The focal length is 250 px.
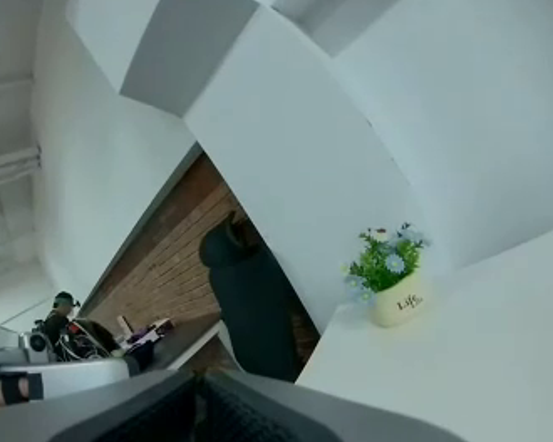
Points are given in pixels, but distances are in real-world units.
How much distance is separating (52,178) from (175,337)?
73.20 inches

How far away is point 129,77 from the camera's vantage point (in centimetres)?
58.8

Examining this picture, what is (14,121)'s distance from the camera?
58.57 inches

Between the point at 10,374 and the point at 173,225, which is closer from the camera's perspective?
the point at 10,374

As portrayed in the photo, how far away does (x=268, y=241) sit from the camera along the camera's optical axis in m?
0.757

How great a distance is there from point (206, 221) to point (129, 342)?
1003 mm

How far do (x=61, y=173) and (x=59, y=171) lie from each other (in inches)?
1.38

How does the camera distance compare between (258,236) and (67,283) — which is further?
(67,283)

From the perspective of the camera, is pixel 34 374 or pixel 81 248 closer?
pixel 34 374

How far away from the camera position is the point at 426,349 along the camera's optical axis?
1.219 ft

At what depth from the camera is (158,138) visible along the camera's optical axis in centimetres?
91.7

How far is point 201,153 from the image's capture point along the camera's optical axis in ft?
3.328

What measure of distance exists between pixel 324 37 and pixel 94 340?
5.451ft

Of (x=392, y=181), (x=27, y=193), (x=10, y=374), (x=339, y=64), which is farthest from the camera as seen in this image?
(x=27, y=193)

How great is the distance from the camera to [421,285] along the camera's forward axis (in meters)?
0.471

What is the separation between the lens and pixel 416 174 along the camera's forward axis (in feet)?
1.952

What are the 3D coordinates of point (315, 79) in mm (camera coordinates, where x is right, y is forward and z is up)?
(97, 543, 309)

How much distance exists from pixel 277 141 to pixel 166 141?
505mm

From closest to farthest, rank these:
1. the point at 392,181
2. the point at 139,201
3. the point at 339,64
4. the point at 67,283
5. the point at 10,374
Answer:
the point at 10,374, the point at 392,181, the point at 339,64, the point at 139,201, the point at 67,283

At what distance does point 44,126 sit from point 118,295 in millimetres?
1751

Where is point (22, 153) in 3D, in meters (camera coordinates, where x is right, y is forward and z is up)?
(-2.237, 1.555, 0.716)

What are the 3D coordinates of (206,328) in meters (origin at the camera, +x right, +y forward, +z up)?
(-0.349, 1.223, -0.573)

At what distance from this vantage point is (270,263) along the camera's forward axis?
0.782 meters
